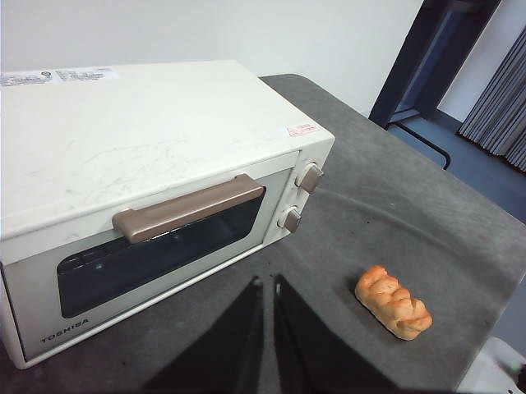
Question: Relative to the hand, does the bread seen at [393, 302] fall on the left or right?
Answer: right

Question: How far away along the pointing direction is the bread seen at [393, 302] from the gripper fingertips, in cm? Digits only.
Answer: 31.4

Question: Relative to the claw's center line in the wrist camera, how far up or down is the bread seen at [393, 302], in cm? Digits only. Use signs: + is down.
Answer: 23.5

